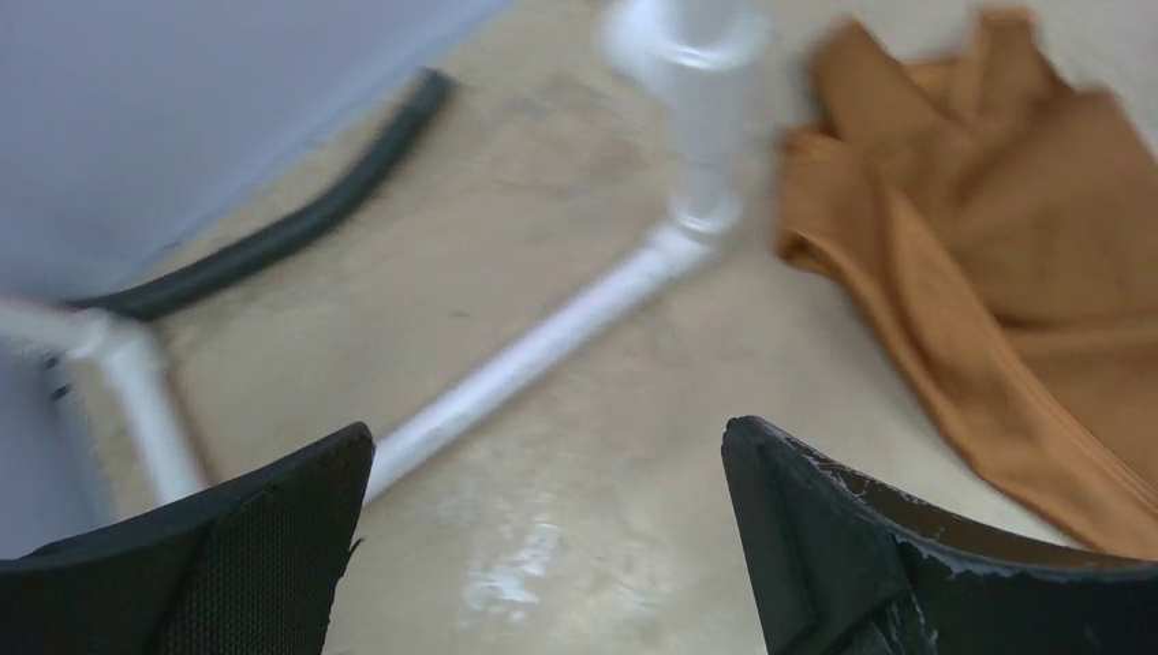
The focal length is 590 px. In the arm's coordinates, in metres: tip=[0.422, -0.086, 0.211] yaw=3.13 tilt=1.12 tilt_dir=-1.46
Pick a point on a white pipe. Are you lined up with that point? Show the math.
White pipe: at (545, 350)
Going straight down, the gripper lands at: (653, 470)
Offset right in the picture ≈ -0.057 m
Offset up in the picture ≈ 0.066 m
Picture right, in the arm's axes = (cos(yaw), sin(yaw)) = (cos(3.13), sin(3.13)) = (-1.000, 0.012)
Picture up, in the arm's axes = (-sin(yaw), cos(yaw)) = (-0.012, -1.000)
Move = offset right * picture right + offset up * picture up = -0.057 * (-1.000, 0.012) + 0.066 * (-0.012, -1.000) = (0.056, -0.067) m
Target = tip + move = (0.422, -0.086) + (0.056, -0.067) = (0.478, -0.153) m
Distance to move = sqrt(0.056^2 + (-0.067)^2) = 0.087 m
Lined up (within 0.02 m)? 0.087 >= 0.02, so no
